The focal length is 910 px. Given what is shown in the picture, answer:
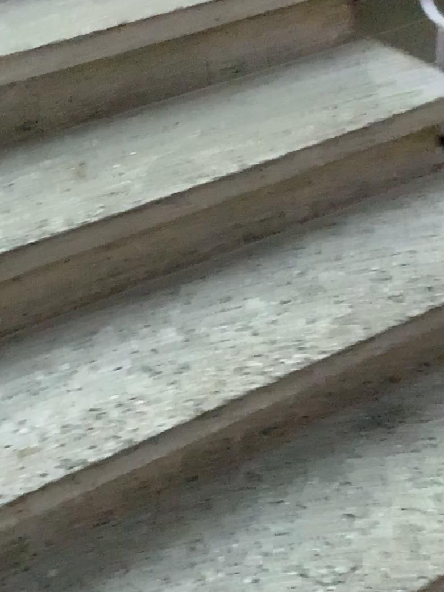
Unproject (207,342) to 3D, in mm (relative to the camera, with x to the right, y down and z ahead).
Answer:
(-21, 69, 1348)

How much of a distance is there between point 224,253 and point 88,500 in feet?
1.64

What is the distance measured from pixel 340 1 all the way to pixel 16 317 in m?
0.90

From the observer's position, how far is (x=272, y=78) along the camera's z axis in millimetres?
1730

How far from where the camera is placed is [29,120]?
160cm

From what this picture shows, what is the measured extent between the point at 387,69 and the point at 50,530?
1.03 metres

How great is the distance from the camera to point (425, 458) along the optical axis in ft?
4.34

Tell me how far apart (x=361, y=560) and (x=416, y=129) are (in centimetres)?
79

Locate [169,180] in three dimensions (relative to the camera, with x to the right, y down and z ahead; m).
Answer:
(-0.08, -0.18, 1.43)

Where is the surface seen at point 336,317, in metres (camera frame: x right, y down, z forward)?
(0.17, 0.03, 1.37)

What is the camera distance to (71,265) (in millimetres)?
1408

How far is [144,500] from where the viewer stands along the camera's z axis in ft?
4.28

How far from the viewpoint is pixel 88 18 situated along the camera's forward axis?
5.18 ft

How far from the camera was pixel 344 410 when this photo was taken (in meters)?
1.42

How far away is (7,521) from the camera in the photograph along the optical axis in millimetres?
1183

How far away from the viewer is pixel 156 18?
1586 millimetres
